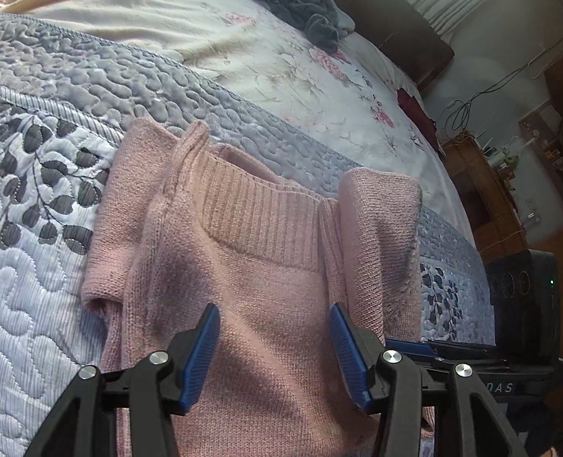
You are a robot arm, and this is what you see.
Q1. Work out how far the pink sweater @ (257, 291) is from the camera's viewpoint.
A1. 18.7 centimetres

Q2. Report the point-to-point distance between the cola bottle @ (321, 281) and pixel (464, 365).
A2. I don't see the cola bottle anywhere in the frame.

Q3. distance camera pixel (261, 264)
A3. 20.1 centimetres

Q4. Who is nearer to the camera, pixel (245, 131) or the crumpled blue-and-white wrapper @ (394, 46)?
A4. I can't spot any crumpled blue-and-white wrapper.

